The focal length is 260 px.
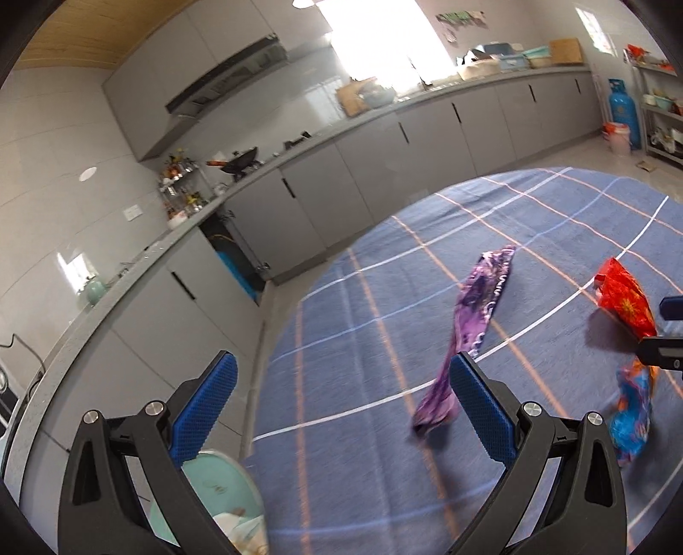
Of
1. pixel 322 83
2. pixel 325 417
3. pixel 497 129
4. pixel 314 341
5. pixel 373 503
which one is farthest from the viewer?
pixel 322 83

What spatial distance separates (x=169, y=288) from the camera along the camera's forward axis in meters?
0.849

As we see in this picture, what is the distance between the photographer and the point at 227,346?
41.69 inches

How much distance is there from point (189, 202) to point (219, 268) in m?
1.062

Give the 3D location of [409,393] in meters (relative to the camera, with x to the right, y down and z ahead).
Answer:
(0.051, 0.085, 0.181)

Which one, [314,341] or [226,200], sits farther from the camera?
[226,200]

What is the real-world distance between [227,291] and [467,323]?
1.255 meters

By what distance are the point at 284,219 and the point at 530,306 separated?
1647 millimetres

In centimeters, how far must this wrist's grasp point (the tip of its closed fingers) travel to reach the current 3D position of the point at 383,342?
11.4

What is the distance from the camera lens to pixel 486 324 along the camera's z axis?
18.9 cm

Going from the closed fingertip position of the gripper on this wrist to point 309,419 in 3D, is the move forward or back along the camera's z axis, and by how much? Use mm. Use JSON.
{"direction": "forward", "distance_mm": 64}

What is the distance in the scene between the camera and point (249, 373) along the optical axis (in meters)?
1.119

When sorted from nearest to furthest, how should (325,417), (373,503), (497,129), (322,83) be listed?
(373,503) < (325,417) < (497,129) < (322,83)

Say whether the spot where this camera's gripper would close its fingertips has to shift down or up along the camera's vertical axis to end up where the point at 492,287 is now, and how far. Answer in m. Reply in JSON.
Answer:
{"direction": "up", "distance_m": 0.028}

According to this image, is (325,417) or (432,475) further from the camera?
(325,417)

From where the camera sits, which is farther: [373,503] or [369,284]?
[369,284]

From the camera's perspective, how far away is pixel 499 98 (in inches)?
52.04

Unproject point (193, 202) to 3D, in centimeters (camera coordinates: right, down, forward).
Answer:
(-123.5, -65.2, 187.2)

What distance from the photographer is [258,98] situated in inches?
66.33

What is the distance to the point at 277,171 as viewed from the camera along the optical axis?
1.512 meters

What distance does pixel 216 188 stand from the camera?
64.83 inches

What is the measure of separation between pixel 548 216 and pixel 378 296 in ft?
0.796

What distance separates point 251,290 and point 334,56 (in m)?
1.973

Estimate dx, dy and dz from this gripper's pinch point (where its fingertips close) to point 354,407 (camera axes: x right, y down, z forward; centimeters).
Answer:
(1.0, 6.5, 6.0)

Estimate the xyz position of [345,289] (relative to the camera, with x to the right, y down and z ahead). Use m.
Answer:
(0.004, 0.011, 0.328)

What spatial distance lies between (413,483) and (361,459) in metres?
0.042

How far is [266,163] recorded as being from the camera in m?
1.504
